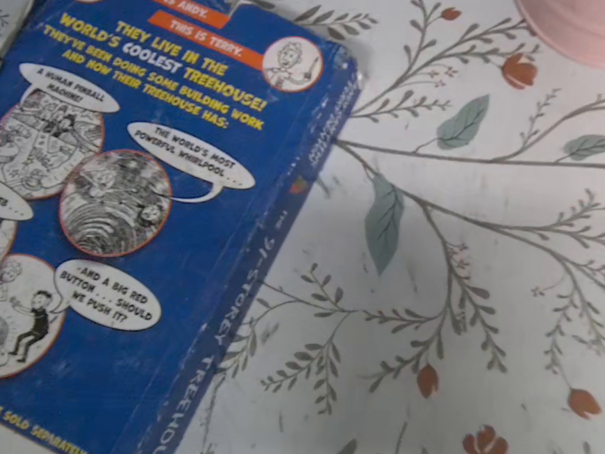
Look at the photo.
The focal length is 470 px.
> What's the camera's distance to the surface at (396, 213), in cm? Return JSON.
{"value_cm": 18.8}
> please estimate depth for the surface at (367, 200)
Measure in cm. Return JSON.
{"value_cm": 19.3}
> Distance between the surface at (10, 129) and the surface at (55, 297) please
Measure in cm. Return JSON.
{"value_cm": 6.4}
> How much distance separates the camera from the surface at (55, 297), in cm? Return JSON.
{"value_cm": 18.4}
> Let me check the distance from the surface at (270, 60) to the surface at (320, 174). Measure in cm. Return JSON.
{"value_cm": 4.4}
> Depth reading at the surface at (320, 174), in cm? Return JSON.
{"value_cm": 20.3}
